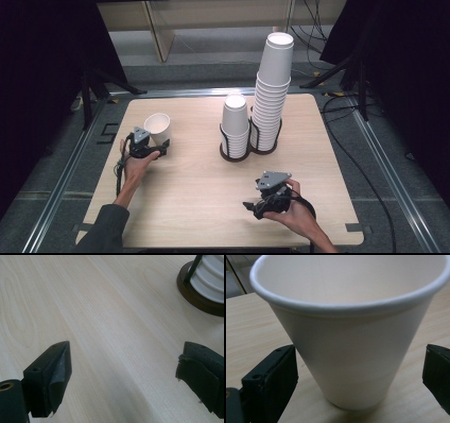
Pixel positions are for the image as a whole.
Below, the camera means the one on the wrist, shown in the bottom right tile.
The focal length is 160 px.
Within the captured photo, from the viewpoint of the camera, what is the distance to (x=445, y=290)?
244 mm

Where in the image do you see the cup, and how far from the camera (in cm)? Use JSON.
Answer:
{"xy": [353, 326], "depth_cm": 5.6}

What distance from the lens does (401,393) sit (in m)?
0.135

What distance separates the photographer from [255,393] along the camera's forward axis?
0.210 feet

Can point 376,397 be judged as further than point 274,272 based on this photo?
Yes

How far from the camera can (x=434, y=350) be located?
8.4 cm

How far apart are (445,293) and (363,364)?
23.5 centimetres

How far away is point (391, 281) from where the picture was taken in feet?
0.354

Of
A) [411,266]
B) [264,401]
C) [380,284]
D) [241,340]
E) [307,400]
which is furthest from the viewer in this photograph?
[241,340]

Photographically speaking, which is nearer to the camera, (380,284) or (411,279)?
(411,279)

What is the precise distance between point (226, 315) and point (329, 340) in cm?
25.2

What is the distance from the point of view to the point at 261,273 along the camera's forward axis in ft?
0.270

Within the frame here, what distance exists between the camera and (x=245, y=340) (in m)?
0.207

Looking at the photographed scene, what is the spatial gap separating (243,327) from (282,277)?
6.33 inches

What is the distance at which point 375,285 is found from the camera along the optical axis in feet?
0.382

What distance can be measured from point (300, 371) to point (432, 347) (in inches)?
4.75

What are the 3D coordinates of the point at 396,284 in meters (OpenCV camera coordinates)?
(0.038, -0.036, 0.105)

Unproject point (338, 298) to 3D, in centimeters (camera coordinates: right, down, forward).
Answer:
(0.1, -3.1, 12.7)
